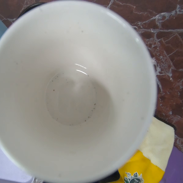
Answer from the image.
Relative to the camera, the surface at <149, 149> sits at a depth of 21 cm.
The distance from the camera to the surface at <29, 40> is 6 cm.
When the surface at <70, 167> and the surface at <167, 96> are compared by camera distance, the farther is the surface at <167, 96>.
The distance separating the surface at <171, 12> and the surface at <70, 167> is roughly 38 cm.
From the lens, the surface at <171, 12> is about 30 cm away.
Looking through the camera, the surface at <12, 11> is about 27 cm away.
